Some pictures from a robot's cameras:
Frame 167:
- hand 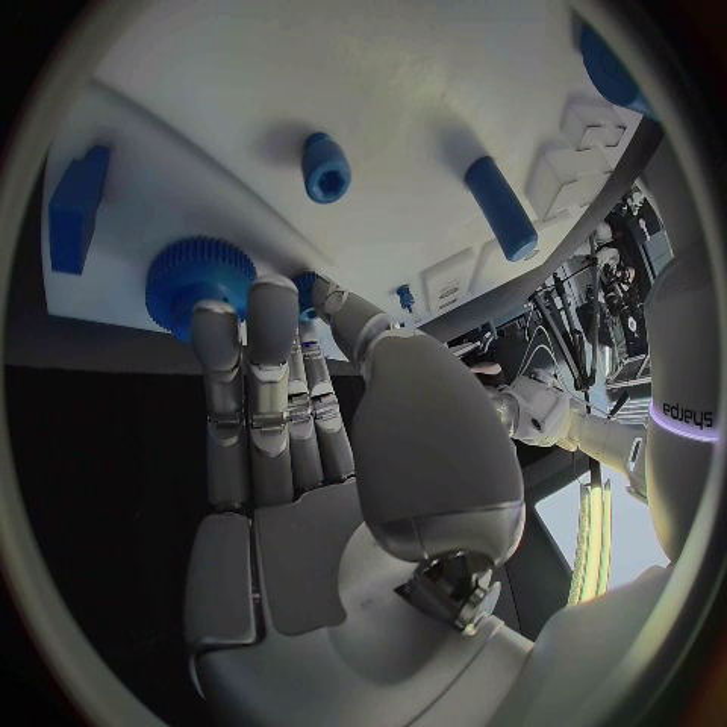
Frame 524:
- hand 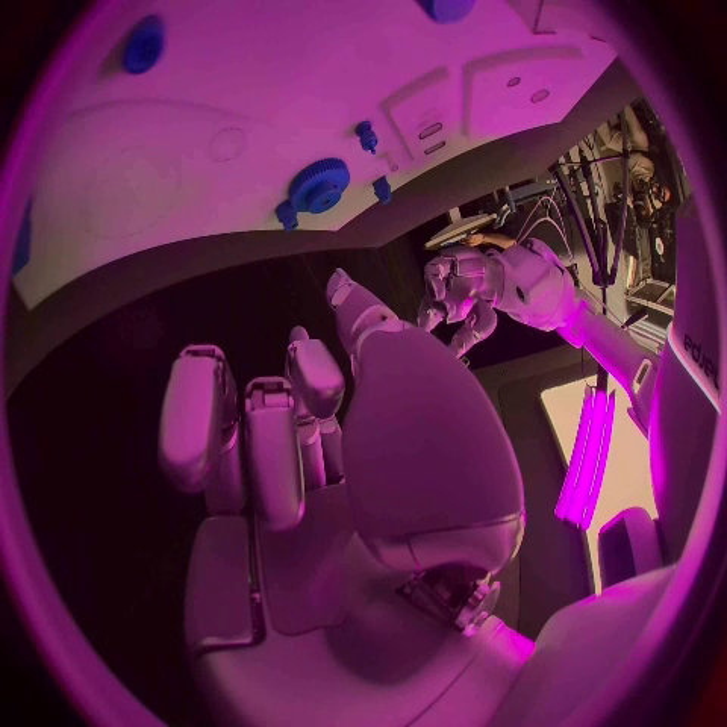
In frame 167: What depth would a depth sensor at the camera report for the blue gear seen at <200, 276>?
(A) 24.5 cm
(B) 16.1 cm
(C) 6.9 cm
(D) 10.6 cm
(C)
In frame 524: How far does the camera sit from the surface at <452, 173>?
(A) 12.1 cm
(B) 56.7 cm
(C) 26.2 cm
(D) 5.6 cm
(C)
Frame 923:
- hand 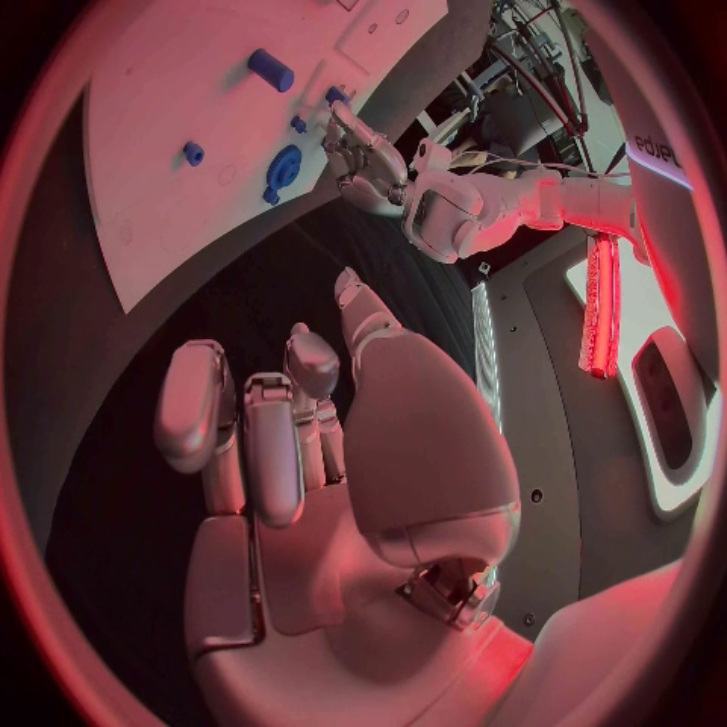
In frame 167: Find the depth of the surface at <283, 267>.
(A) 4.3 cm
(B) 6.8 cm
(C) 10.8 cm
(C)
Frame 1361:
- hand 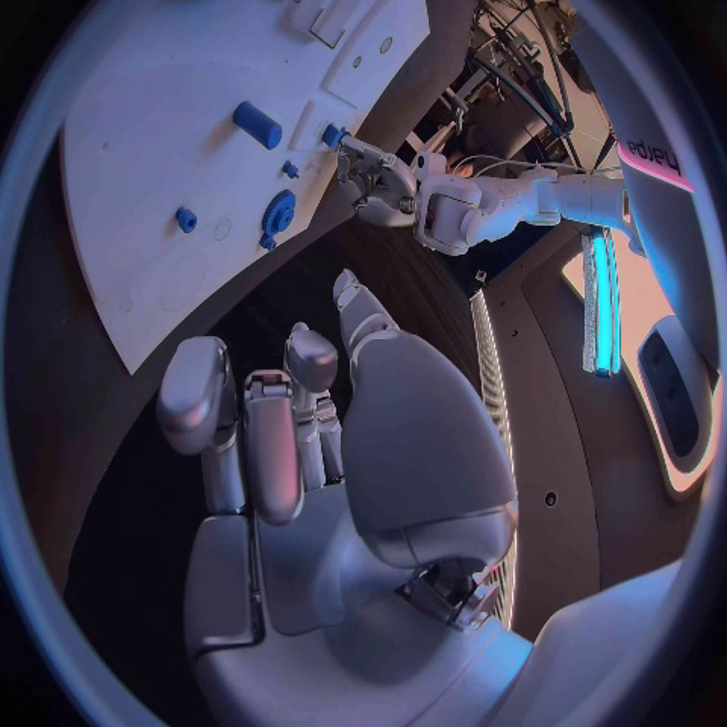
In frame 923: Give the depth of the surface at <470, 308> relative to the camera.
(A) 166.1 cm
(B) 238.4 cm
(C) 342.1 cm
(B)
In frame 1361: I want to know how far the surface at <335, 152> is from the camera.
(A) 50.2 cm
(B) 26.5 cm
(B)
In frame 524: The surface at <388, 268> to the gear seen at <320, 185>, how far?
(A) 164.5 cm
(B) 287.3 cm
(A)
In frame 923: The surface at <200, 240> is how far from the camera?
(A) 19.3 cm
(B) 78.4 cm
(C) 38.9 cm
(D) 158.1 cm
(A)
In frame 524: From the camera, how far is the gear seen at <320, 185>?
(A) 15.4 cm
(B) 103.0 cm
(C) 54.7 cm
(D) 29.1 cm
(A)
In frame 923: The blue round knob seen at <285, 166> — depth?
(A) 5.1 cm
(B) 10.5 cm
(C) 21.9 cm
(C)
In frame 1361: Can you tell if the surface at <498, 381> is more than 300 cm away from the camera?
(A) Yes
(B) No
(B)
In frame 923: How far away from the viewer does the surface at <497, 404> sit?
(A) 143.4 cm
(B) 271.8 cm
(A)
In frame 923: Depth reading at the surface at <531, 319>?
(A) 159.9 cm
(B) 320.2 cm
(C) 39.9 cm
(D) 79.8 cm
(A)
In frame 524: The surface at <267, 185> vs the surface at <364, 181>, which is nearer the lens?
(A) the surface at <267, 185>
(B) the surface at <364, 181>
(A)
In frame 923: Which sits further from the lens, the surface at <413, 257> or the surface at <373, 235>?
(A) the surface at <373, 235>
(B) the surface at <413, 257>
(B)
